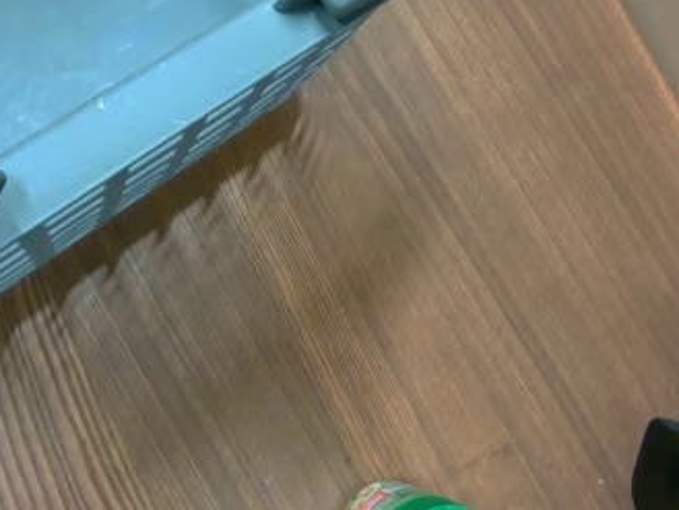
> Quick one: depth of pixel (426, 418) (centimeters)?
approximately 44.5 cm
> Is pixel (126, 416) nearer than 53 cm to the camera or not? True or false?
true
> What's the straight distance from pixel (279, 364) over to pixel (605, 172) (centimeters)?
approximately 29.9 cm
